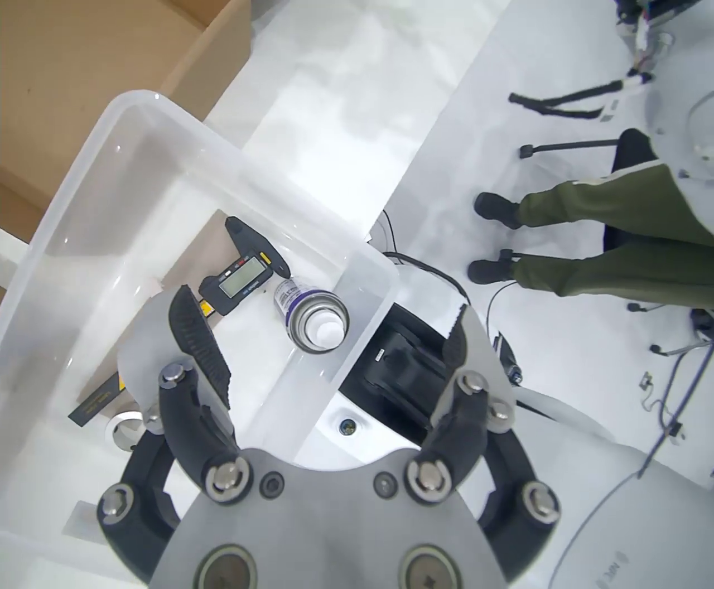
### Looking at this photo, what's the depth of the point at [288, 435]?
20.2cm.

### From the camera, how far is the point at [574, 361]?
145.0cm.

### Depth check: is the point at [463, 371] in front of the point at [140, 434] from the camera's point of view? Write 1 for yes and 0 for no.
1

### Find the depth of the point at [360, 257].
19.4cm.

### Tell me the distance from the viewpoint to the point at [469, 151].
110.7cm.

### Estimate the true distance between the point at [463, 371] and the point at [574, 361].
191.1cm.

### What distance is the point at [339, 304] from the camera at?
17.6cm.

